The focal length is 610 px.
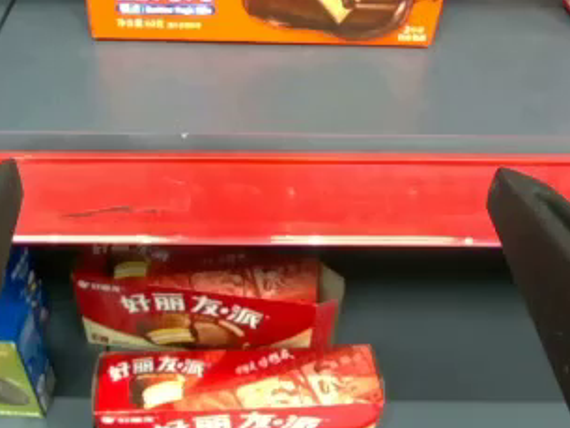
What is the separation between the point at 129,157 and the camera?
252mm

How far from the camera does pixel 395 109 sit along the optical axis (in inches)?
11.24

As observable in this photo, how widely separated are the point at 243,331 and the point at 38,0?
371 millimetres

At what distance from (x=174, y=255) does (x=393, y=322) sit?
25.4 centimetres

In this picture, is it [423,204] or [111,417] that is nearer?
[423,204]

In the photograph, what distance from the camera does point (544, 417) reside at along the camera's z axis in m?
0.64

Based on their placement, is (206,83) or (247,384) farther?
(247,384)

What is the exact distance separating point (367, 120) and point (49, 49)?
6.55 inches

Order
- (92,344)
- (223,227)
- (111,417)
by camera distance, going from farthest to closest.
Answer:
(92,344) → (111,417) → (223,227)

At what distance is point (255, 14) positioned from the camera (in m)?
0.31

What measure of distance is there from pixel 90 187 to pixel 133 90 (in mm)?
57

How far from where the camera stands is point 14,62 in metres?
0.29

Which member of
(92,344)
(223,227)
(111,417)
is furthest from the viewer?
(92,344)

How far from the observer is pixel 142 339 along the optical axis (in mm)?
621

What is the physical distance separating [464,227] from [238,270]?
344 millimetres

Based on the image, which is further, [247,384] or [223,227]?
[247,384]

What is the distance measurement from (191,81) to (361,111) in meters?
0.08

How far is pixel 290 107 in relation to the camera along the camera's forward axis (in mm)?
281

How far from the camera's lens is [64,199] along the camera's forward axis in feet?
0.84

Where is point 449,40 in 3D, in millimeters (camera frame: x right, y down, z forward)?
(86, -93, 335)

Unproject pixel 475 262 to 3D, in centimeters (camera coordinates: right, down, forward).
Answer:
(21.9, 5.6, 74.7)

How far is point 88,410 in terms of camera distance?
0.58m

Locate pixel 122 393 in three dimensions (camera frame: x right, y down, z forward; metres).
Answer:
(-0.135, 0.148, 0.500)
